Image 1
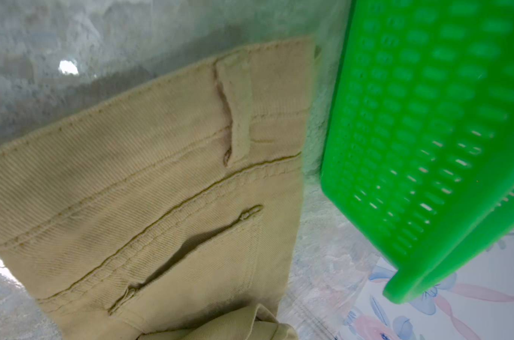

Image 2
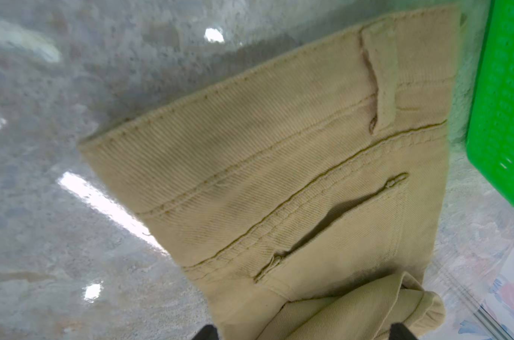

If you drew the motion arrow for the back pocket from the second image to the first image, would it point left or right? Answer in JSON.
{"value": "left"}

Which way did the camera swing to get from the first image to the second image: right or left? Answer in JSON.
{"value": "left"}

